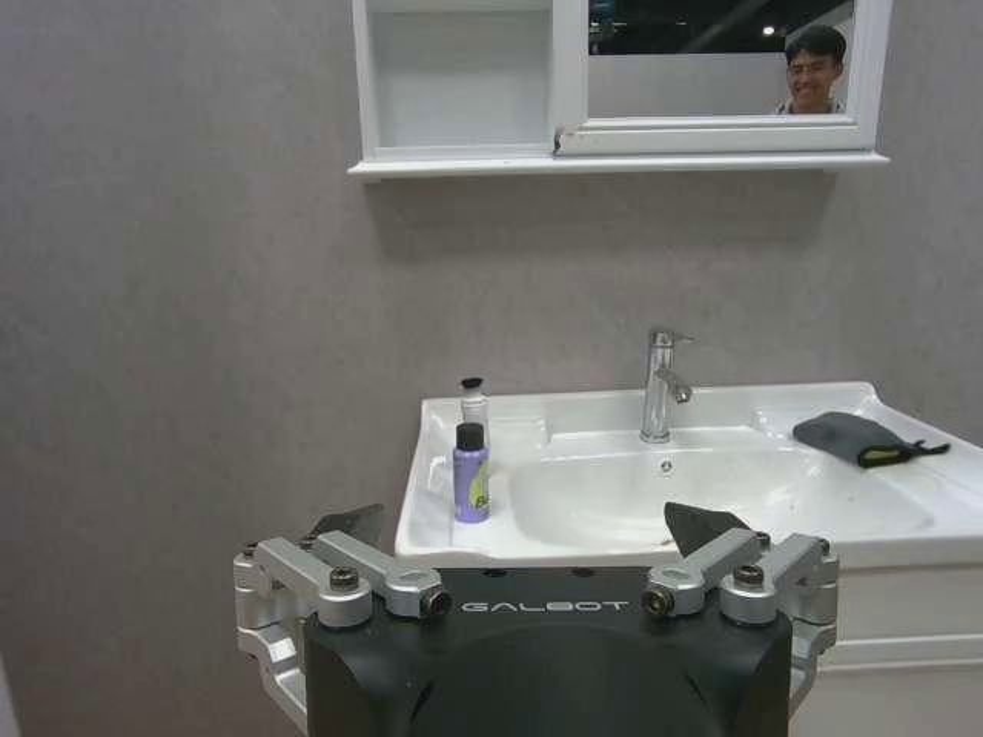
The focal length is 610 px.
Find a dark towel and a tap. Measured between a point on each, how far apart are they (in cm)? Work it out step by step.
Dark towel: pixel (856, 438), depth ≈ 92.1 cm
Tap: pixel (661, 386), depth ≈ 100.6 cm
Gap in the image plane ≈ 28.8 cm
Depth gap = 100.6 - 92.1 = 8.5 cm
Distance = √(gap in the image plane² + depth gap²) = √(28.8² + 8.5²) = 30.0 cm
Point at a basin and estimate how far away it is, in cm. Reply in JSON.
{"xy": [691, 492], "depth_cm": 98.0}
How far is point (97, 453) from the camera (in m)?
1.063
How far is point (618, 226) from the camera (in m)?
1.016
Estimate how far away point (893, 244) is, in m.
1.051
